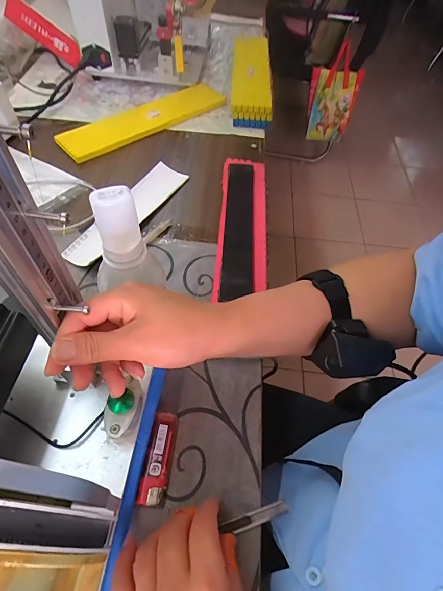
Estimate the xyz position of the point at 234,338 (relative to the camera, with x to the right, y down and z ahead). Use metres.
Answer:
(0.010, 0.035, 0.270)

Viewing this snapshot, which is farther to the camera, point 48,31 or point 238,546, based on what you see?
point 48,31

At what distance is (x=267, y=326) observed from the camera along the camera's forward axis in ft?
0.914

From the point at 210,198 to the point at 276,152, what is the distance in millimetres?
1100

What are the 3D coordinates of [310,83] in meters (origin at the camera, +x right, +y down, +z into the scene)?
(0.374, -0.889, 1.409)

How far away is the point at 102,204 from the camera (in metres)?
0.263

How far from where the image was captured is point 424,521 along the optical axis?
0.584ft

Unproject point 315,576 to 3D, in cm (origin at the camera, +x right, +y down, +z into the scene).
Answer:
(7.4, 22.2, 26.5)

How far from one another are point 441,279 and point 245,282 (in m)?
0.205

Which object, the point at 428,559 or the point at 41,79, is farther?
the point at 41,79

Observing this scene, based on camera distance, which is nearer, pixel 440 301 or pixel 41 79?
pixel 440 301

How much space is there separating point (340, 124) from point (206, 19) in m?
0.761

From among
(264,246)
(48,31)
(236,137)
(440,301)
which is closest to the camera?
(440,301)

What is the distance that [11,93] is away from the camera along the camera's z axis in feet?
2.367

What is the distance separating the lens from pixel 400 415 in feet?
0.746

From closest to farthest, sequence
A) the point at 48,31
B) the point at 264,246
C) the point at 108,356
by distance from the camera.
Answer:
the point at 108,356
the point at 264,246
the point at 48,31

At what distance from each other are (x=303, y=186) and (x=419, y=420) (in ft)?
4.685

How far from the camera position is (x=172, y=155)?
1.994 feet

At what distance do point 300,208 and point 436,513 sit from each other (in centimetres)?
134.6

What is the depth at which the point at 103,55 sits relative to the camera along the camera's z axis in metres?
0.711

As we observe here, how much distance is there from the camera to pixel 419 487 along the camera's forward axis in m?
0.190

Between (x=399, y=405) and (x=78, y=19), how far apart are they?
34.54 inches

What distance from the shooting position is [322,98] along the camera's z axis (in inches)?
53.40
